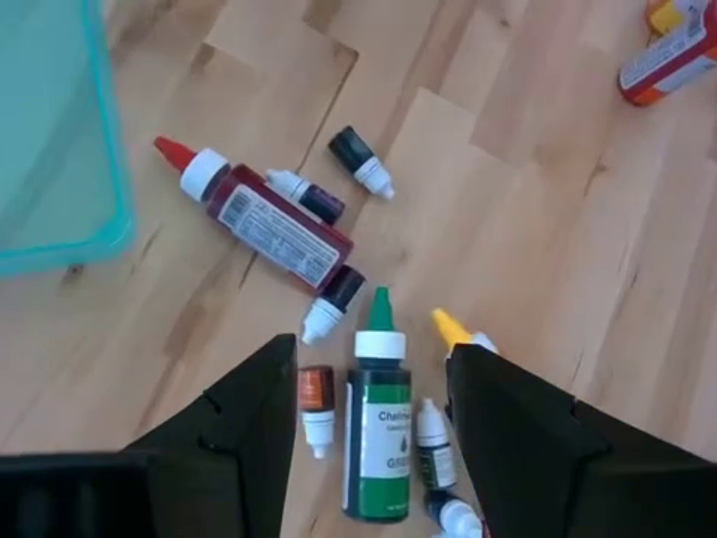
Please tell me the depth of the surface at x=711, y=168 as seen from the camera.
Options: 84 mm | 174 mm | 360 mm
360 mm
Please tell me the depth of the surface at x=27, y=174 as seen from the camera.
Options: 102 mm | 64 mm | 256 mm | 161 mm
256 mm
Please tell me the depth of the surface at x=387, y=292 as seen from the camera.
Options: 271 mm | 397 mm | 582 mm
271 mm
Please tell me the depth of the surface at x=430, y=392 as seen from the camera.
Options: 287 mm | 146 mm | 565 mm
287 mm
Please tell me the depth of the surface at x=290, y=117 as seen from the camera.
Options: 137 mm | 432 mm | 201 mm | 295 mm
295 mm
Please tell me the depth of the surface at x=517, y=307 as seen from the camera.
Options: 454 mm | 309 mm | 667 mm
309 mm
What's the z-distance of the surface at x=553, y=233 from the camera?
Options: 323 mm | 229 mm
323 mm
How distant is the surface at x=553, y=233 from the surface at x=711, y=168?
Options: 203 mm | 142 mm | 99 mm
142 mm
